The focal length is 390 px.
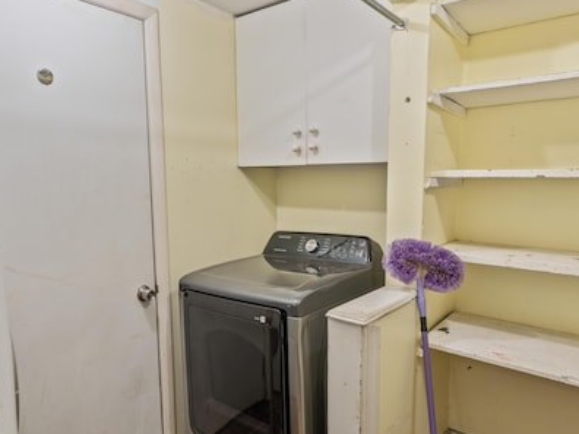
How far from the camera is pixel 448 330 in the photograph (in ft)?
5.55

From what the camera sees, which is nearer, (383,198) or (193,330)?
(193,330)

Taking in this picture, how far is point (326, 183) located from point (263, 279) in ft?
2.87

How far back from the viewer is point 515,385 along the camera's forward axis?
1.81m

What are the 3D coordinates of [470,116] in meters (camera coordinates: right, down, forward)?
(0.85, -0.47, 1.87)

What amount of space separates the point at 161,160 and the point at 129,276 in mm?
570

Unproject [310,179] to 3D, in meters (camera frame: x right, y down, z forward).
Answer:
(0.13, -0.23, 2.37)

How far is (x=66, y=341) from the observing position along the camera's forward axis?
5.23 ft

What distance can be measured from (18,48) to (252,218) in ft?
4.43

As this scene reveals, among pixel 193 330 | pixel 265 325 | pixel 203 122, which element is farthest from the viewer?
pixel 203 122

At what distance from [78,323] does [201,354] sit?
0.53 metres

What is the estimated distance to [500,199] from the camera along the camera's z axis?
1805mm

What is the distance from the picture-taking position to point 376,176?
2111 millimetres

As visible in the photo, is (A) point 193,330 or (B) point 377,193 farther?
(B) point 377,193

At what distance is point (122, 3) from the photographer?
170cm

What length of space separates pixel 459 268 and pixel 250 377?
905 mm

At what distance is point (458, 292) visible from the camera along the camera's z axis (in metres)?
1.94

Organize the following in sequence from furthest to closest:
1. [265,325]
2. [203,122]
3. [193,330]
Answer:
1. [203,122]
2. [193,330]
3. [265,325]

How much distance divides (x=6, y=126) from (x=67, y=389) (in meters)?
1.06

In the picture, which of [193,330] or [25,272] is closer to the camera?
[25,272]

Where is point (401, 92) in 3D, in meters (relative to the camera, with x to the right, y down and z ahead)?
(0.44, -0.49, 1.56)

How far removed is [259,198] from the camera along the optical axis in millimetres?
2401

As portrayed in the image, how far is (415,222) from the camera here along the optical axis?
1.57 metres
